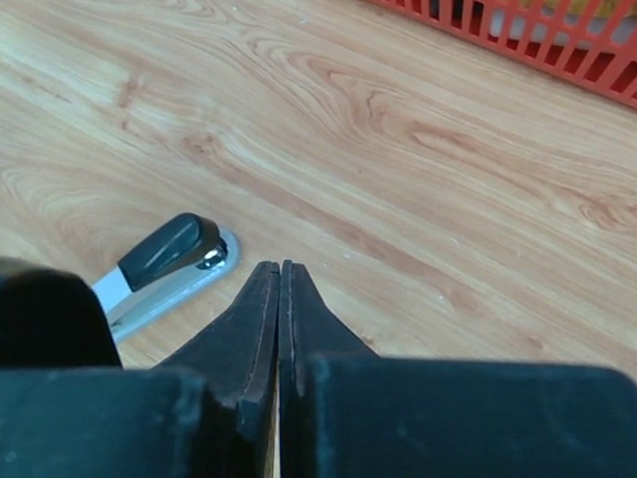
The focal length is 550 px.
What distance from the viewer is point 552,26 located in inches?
13.81

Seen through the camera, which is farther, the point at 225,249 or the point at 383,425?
the point at 225,249

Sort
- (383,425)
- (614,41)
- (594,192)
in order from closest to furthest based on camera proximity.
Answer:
(383,425), (614,41), (594,192)

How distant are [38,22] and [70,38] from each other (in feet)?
0.144

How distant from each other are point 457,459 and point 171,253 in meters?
0.326

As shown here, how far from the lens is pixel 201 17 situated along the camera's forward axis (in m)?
0.466

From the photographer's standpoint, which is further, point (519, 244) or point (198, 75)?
point (198, 75)

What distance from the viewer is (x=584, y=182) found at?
15.17 inches

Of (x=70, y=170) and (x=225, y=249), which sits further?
(x=70, y=170)

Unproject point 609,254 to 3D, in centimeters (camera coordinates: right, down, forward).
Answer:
(18.9, 1.0, 37.0)

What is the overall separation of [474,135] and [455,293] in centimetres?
11.8

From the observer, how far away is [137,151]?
0.433 m

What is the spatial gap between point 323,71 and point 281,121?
5.4 cm

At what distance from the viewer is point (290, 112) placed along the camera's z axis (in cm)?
42.8

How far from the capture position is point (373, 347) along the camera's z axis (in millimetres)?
369

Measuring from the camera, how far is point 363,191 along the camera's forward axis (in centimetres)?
40.2

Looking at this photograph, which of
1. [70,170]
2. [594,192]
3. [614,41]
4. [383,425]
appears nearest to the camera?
[383,425]

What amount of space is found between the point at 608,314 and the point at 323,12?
0.311 meters

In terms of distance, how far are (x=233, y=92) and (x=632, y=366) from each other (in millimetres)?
339

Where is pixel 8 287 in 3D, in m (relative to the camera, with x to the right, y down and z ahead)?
(-0.040, 0.006, 0.067)

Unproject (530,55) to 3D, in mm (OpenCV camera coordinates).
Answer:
(151, -131, 394)

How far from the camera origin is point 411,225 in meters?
0.390

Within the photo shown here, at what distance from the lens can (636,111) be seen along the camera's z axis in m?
0.396
